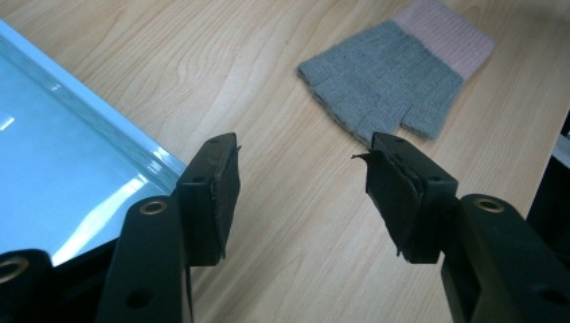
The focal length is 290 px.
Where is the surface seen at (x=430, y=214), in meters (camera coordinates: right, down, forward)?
(0.039, 0.014, 0.077)

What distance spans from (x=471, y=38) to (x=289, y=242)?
0.846 feet

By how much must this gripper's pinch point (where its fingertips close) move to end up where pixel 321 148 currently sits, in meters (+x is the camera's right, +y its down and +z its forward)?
(0.023, -0.005, 0.111)

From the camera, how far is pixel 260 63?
23.7 centimetres

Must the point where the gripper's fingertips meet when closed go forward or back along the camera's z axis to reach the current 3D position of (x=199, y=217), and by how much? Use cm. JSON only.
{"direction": "back", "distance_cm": 2.7}

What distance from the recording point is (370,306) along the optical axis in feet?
0.616

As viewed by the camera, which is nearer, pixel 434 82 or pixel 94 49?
pixel 94 49

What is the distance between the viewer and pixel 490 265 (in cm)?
5.5

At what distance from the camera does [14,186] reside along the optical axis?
18.1 centimetres

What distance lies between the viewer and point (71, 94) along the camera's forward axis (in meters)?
0.132

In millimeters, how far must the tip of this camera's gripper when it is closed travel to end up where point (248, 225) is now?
103

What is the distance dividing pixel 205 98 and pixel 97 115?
100mm

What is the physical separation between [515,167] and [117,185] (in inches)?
11.86

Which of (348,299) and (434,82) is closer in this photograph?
(348,299)

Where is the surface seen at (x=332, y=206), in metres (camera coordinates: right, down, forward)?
(0.033, 0.032, 0.206)

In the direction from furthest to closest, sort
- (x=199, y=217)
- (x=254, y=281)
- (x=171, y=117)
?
(x=171, y=117) > (x=254, y=281) > (x=199, y=217)

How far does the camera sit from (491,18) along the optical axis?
0.950 ft

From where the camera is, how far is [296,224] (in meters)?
0.199

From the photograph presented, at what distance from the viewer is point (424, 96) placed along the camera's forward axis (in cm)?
24.1

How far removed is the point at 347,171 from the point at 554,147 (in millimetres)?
192

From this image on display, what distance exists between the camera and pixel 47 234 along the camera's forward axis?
17.5cm

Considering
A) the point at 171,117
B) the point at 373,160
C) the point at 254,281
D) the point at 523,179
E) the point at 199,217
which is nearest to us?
the point at 199,217

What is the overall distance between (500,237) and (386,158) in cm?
4.0

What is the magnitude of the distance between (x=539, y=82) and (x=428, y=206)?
29.0 centimetres

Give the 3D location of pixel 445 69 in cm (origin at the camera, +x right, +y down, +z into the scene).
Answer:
(14.1, -8.1, 25.5)

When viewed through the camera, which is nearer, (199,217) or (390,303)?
(199,217)

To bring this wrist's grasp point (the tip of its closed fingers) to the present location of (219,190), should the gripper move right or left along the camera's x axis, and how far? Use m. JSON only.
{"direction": "left", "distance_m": 0.023}
